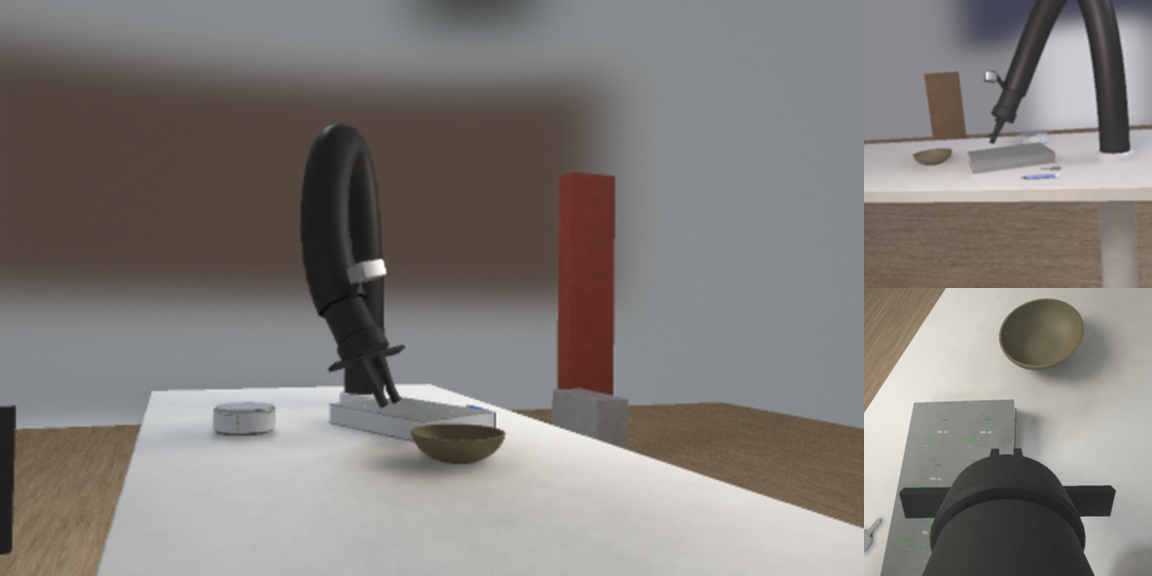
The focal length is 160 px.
From where the picture was taken, the spot at pixel column 873, row 439 is about 24.9 centimetres away.
From where the picture was taken, the bowl at column 1041, row 334 is about 24.4 centimetres away.
From where the picture was taken, the book at column 939, row 463 is about 19.2 centimetres away.
